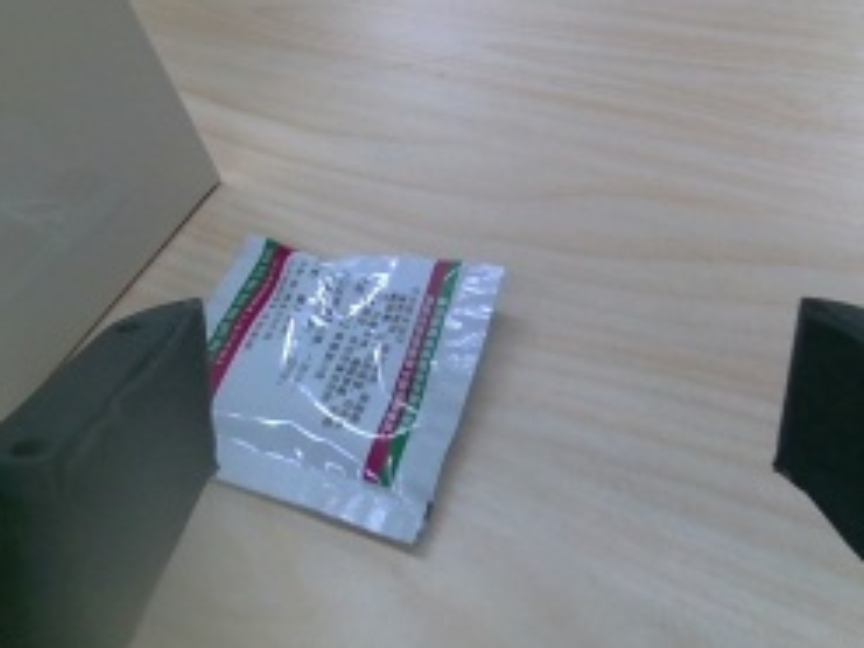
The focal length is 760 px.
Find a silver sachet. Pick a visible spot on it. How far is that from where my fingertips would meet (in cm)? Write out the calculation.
Where the fingertips would meet: pixel (489, 338), depth: about 11.2 cm
Silver sachet: pixel (351, 383), depth: about 18.6 cm
Forward = object depth - fingertip depth = 18.6 - 11.2 = 7.4 cm
Right of the fingertips: about -2.8 cm
Down from the fingertips: about 1.5 cm
Distance = sqrt(forward^2 + right^2 + down^2) = sqrt(7.4^2 + (-2.8)^2 + 1.5^2) = 8.1 cm
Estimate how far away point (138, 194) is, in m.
0.22
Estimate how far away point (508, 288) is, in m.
0.20
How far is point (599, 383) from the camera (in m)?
0.18
